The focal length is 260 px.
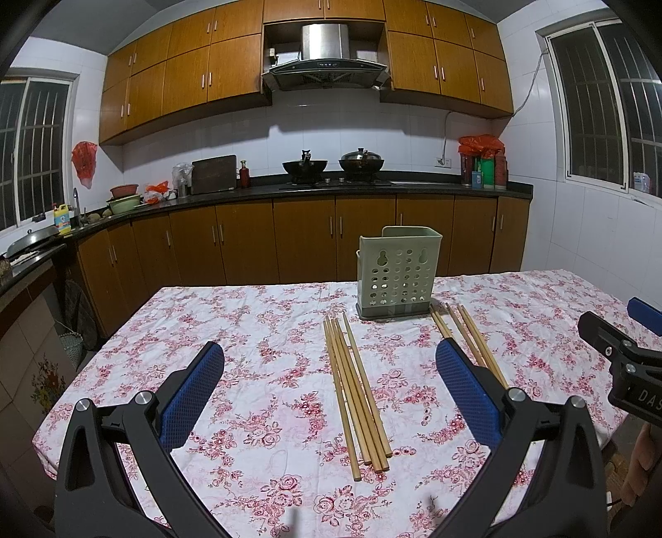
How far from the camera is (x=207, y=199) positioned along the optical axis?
1.500 metres

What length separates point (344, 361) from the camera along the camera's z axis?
0.323m

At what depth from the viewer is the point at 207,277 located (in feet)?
5.405

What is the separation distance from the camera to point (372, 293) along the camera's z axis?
41.2 centimetres

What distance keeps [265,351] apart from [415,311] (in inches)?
10.27

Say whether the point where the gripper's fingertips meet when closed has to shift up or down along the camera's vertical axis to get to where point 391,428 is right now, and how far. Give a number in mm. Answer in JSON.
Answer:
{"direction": "down", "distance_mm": 131}

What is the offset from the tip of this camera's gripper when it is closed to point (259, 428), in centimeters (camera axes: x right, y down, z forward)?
(-7.5, 13.3, 9.4)

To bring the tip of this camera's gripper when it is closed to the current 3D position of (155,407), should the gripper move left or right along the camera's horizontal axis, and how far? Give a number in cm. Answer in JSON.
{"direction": "left", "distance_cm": 6.1}

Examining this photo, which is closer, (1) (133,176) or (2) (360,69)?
(2) (360,69)

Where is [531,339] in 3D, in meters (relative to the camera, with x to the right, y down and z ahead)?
(0.334, 0.119, 0.316)

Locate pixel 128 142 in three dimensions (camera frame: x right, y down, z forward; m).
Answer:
(-1.991, -1.242, 1.685)

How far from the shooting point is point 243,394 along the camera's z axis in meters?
0.269

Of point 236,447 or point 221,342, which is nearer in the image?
point 236,447

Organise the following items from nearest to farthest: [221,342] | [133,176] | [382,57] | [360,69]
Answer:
1. [221,342]
2. [360,69]
3. [382,57]
4. [133,176]

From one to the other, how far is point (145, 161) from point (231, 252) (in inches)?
57.86

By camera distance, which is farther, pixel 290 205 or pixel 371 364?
pixel 290 205

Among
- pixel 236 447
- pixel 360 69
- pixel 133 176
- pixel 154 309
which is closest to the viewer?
pixel 236 447

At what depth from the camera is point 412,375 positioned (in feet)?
0.964

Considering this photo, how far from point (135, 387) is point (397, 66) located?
6.849ft

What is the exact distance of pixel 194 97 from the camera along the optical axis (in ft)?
4.453

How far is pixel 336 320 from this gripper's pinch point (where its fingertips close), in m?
0.291

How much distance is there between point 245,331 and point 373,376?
219 mm

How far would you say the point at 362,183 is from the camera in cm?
162.1

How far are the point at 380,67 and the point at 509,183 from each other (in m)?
1.432

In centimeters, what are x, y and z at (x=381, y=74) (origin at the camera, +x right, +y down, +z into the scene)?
(36.6, -138.4, 140.6)

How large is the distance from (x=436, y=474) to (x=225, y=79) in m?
2.096

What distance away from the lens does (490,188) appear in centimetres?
172.9
